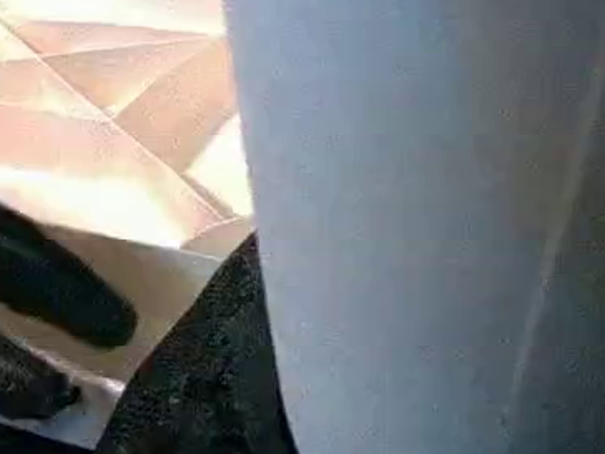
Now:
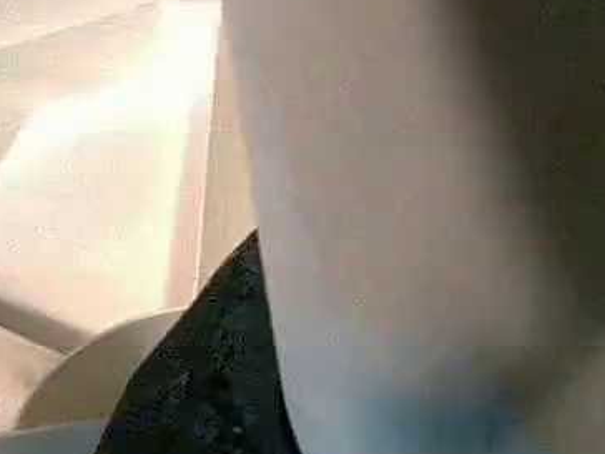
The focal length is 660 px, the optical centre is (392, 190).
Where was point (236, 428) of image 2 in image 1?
on the gripper
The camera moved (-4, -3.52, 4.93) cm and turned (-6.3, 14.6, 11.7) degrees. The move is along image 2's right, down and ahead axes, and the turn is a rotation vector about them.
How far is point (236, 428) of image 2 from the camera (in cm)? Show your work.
In image 1: it moves with the camera, so can't triangulate
Depth ~ 7.0 cm
